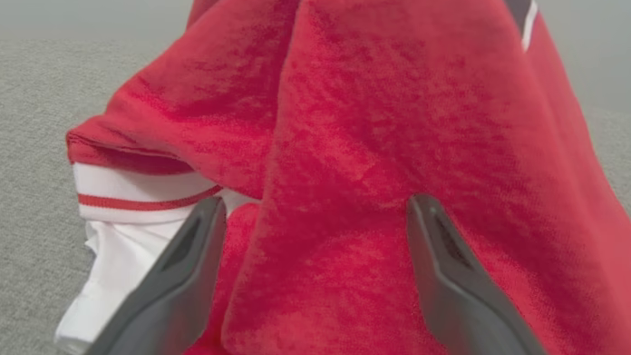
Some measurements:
the point at (x=336, y=24) vs the point at (x=131, y=331) farther	The point at (x=336, y=24).
depth reading for the point at (x=193, y=72)	0.13 metres.
further back: the point at (x=179, y=115) or the point at (x=437, y=207)	The point at (x=179, y=115).
the point at (x=244, y=182) camera range	0.13 metres.
distance camera to the point at (x=460, y=195)	0.10 metres.
Euclidean distance the point at (x=336, y=24) to the point at (x=193, y=72)	0.06 metres.
the point at (x=437, y=207) distance from the point at (x=244, y=182)	0.06 metres.
